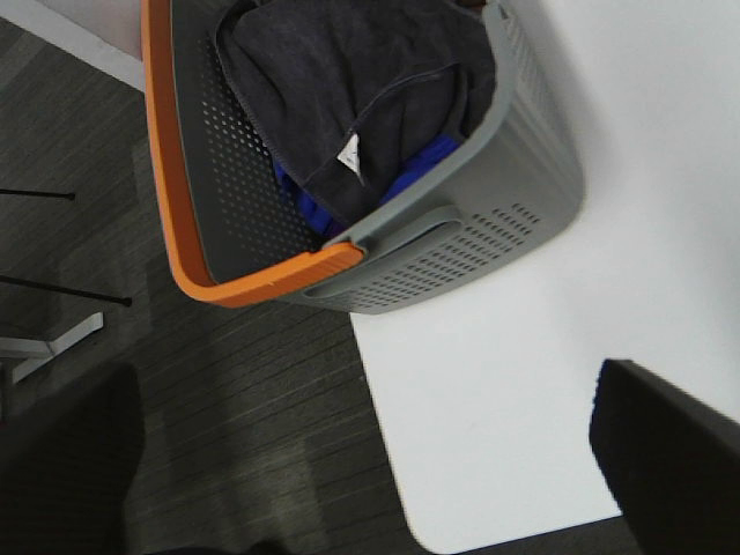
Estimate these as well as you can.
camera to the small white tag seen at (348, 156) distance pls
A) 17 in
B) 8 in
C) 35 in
A) 17 in
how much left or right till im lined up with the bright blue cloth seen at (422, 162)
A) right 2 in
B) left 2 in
A) right 2 in
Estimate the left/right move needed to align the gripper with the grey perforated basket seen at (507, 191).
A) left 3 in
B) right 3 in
B) right 3 in
